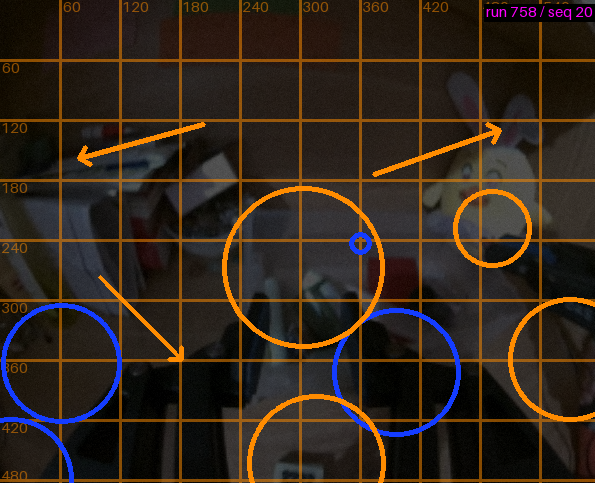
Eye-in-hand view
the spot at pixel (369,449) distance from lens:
15.6 centimetres.
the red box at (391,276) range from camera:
26.5 centimetres.
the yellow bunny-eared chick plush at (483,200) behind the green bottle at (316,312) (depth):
7.2 centimetres.
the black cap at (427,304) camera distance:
20.0 centimetres.
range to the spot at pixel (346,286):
25.7 centimetres.
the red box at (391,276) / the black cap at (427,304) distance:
6.8 centimetres.
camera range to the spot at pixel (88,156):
18.8 centimetres.
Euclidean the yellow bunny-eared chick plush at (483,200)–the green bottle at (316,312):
26.4 centimetres.
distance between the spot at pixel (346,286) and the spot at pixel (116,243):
22.5 centimetres.
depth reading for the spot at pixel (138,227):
22.6 centimetres.
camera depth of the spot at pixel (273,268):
30.3 centimetres.
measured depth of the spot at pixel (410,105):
30.6 centimetres.
